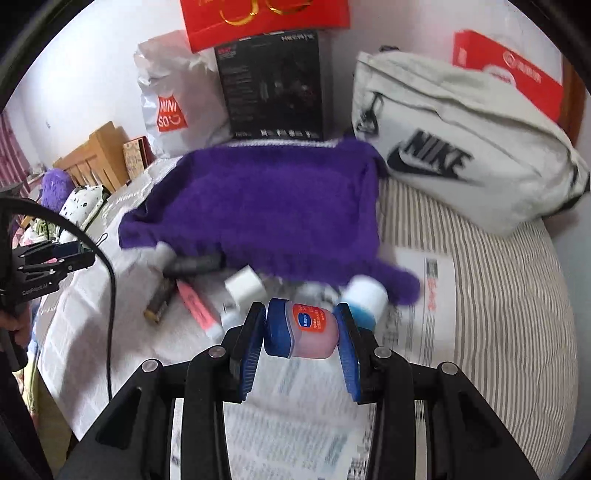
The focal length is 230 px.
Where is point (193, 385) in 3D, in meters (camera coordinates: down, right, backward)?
(0.041, -0.033, -0.055)

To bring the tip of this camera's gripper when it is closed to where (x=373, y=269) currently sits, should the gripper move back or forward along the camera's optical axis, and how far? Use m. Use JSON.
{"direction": "forward", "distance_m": 0.053}

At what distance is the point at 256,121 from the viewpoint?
413 millimetres

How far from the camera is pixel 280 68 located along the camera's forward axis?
0.308 m

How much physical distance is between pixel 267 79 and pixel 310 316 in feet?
1.382

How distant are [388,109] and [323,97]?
0.152 m

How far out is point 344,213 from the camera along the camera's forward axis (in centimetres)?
26.9

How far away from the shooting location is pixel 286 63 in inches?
11.70

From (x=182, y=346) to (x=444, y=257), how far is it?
0.925ft

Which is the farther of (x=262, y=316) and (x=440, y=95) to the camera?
(x=440, y=95)

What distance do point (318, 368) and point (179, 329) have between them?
13.9 centimetres

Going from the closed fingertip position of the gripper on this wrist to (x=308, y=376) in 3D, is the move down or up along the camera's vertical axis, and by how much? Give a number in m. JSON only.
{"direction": "down", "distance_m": 0.063}

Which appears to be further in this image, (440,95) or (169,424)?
(440,95)

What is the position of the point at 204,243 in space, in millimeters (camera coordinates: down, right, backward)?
(-8, -100, -221)

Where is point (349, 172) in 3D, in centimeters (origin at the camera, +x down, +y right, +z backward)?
(-11.5, 7.1, -31.3)

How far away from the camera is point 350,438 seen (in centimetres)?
12.0

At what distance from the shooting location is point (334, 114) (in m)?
0.440

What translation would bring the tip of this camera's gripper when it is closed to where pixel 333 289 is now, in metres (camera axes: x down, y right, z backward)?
(0.000, 0.030, -0.083)

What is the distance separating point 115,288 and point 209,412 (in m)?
0.291

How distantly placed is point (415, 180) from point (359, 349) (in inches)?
11.04

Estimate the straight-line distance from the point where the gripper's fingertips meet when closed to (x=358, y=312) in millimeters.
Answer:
54

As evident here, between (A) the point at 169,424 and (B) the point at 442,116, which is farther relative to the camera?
(B) the point at 442,116

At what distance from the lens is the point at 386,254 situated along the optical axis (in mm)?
228

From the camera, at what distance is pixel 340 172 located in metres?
0.320

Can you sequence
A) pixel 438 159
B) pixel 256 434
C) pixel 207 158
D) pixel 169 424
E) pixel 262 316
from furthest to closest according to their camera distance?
pixel 207 158
pixel 438 159
pixel 256 434
pixel 262 316
pixel 169 424

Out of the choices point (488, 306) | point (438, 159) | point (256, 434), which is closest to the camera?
point (256, 434)

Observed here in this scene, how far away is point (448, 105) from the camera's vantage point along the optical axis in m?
0.200
